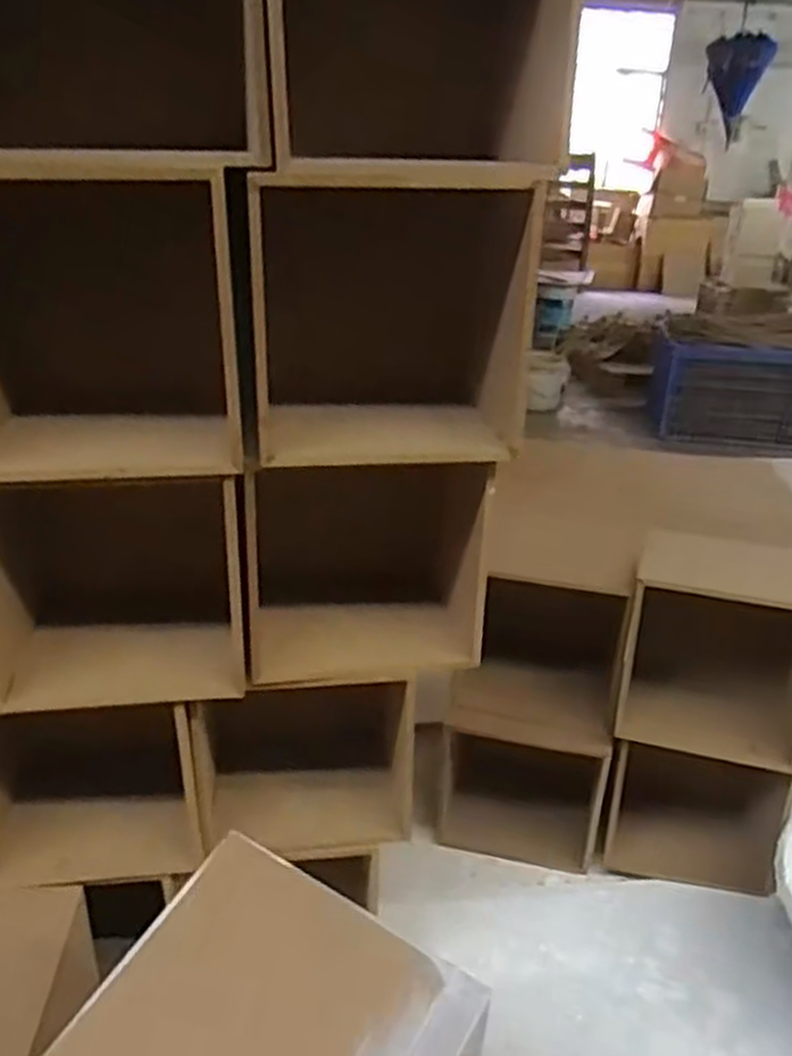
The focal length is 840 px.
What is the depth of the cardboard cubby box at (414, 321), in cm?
37.1
